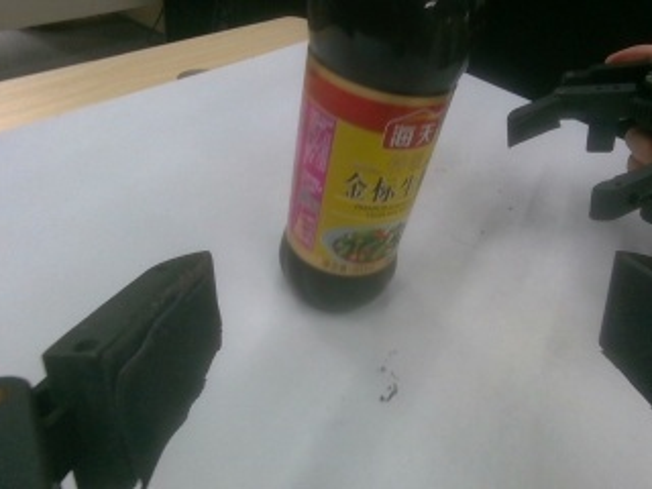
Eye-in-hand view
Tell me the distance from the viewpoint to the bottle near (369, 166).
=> Approximately 17.5 cm.
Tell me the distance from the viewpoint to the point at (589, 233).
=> Somewhere near 33.8 cm.
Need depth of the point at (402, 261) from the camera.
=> The point at (402, 261) sits about 28.4 cm away.
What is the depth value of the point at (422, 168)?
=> Looks like 18.8 cm.
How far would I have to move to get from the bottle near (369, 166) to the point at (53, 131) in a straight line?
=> Looks like 25.8 cm.
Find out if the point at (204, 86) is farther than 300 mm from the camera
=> Yep.
